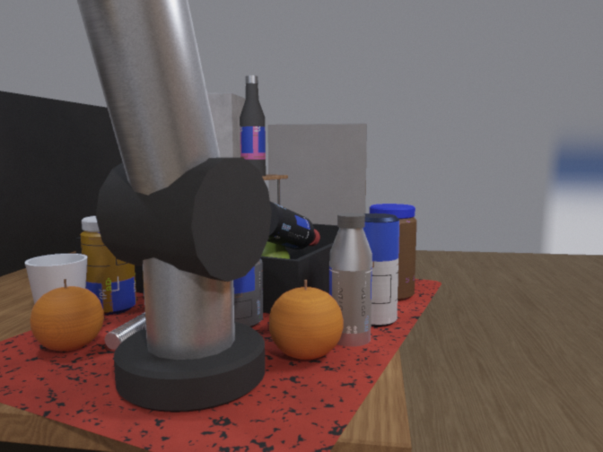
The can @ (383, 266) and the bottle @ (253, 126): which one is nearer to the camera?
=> the can
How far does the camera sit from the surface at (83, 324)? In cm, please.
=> 51.6 cm
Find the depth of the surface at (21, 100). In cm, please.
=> 96.9 cm
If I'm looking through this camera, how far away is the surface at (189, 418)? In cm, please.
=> 40.2 cm
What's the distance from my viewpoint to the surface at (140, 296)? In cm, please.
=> 73.6 cm
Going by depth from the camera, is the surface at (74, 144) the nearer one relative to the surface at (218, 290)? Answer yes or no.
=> no
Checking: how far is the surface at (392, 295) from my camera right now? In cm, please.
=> 60.4 cm
